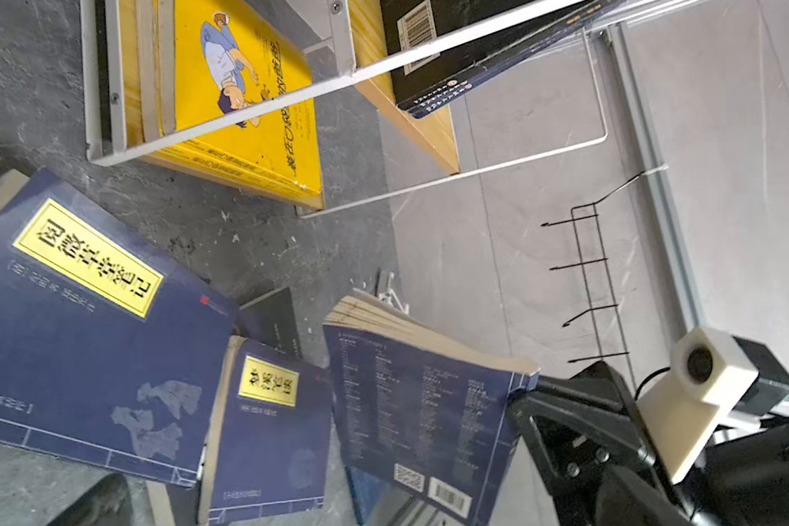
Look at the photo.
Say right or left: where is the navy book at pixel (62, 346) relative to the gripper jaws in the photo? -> Left.
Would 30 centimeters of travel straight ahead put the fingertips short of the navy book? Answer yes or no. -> No.
